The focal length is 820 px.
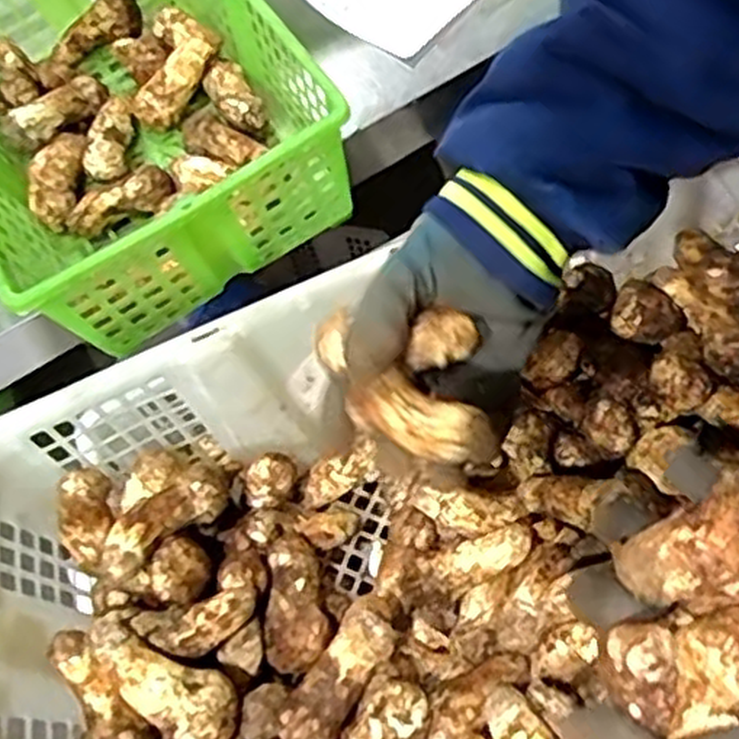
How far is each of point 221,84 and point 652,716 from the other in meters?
0.46

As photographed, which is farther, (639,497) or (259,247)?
(259,247)

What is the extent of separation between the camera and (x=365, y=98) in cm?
58.8

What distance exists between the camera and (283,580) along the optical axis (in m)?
0.51

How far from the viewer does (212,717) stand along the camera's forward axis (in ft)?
1.42

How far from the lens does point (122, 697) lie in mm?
445

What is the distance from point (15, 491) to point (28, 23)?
38.1 cm

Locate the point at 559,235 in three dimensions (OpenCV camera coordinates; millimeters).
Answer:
(93, -66, 392)

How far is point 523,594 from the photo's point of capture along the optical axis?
500 mm

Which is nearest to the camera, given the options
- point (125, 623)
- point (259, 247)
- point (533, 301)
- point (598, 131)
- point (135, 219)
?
point (598, 131)

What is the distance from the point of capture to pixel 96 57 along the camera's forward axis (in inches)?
25.58

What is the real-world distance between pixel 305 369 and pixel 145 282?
111 mm

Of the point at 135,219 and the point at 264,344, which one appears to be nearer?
the point at 264,344

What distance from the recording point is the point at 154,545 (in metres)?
0.48

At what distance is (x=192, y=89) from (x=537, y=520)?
0.38m

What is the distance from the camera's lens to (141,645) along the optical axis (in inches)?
17.42

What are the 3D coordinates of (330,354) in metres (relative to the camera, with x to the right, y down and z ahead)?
(-0.018, -0.009, 0.396)

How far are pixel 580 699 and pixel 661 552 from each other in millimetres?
158

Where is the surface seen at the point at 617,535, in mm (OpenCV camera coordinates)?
(101, 66, 340)

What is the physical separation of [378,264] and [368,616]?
19.3 centimetres

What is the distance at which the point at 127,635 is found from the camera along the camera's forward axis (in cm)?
44.4

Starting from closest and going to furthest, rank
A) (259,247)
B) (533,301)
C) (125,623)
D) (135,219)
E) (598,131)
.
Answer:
1. (598,131)
2. (533,301)
3. (125,623)
4. (259,247)
5. (135,219)

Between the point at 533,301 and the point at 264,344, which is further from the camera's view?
the point at 264,344
